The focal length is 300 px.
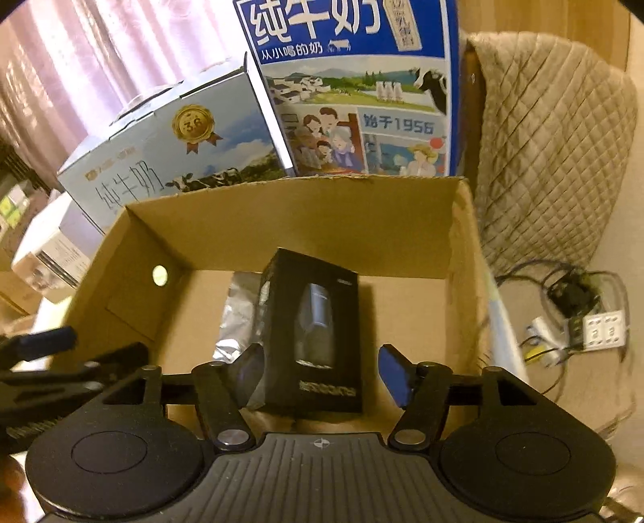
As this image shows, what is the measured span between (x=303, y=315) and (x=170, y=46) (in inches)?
49.45

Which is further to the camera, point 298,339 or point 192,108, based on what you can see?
point 192,108

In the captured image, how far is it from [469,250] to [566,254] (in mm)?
616

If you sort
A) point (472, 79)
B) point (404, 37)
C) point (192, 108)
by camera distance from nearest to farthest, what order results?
point (404, 37) → point (192, 108) → point (472, 79)

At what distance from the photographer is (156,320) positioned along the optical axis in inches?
13.00

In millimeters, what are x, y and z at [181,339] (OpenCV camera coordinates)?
(-164, 71, 321)

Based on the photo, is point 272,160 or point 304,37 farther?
point 272,160

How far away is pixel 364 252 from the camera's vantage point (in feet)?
0.902

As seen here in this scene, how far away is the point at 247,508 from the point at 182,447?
2.1 centimetres

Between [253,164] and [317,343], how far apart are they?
22.4 centimetres

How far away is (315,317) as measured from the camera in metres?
0.229

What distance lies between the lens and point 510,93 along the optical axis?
0.291m

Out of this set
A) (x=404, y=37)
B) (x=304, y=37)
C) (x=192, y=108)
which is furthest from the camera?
(x=192, y=108)

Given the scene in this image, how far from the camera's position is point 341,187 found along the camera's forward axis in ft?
0.706

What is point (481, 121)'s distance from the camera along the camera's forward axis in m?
0.330

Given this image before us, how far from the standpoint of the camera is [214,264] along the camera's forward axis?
1.145ft

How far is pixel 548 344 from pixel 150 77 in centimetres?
157.0

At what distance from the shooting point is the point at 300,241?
27.8 cm

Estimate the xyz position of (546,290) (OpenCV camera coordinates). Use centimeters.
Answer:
(53.1, 2.8, 57.0)

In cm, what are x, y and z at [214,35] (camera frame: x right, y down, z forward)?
(-42.1, -95.3, 83.7)

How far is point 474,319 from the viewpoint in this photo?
13.8 centimetres

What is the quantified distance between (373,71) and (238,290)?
0.811 feet

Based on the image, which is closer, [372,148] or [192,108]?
[192,108]
